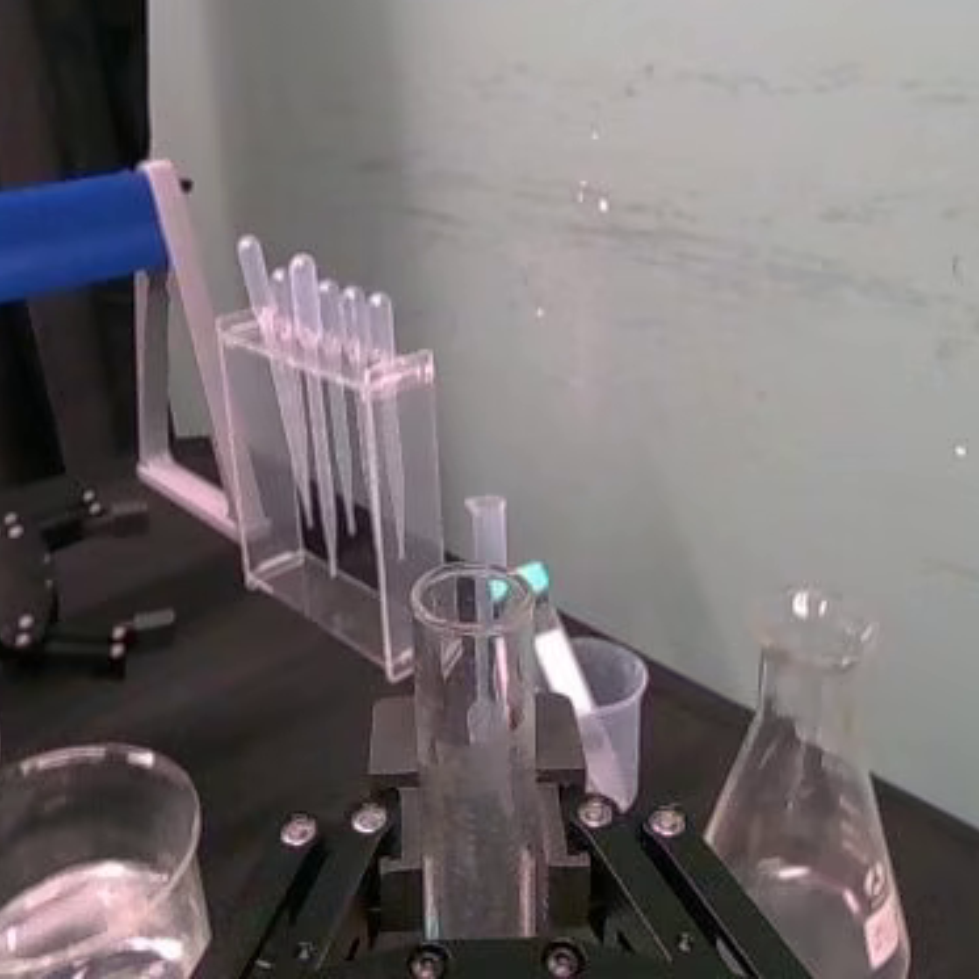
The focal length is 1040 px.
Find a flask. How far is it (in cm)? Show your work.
Location: (796, 833)
Endpoints: (721, 797), (869, 781)
Size in pixels = √((869 − 721)² + (797 − 781)²) = 149 px
Actual size ≈ 5.4 cm
Depth = focal length × actual size / size in pixels = 1040 × 5.4 / 149 = 37.7 cm
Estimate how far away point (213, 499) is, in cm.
82.4
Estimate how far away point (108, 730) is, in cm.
57.1
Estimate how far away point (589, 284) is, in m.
0.940
